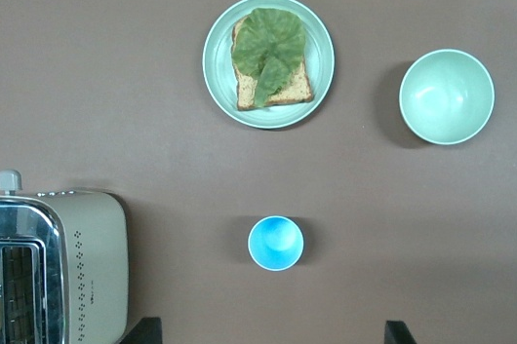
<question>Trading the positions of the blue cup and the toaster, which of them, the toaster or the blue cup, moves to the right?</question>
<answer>the toaster</answer>
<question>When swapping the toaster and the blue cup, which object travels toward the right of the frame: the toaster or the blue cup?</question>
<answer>the toaster</answer>
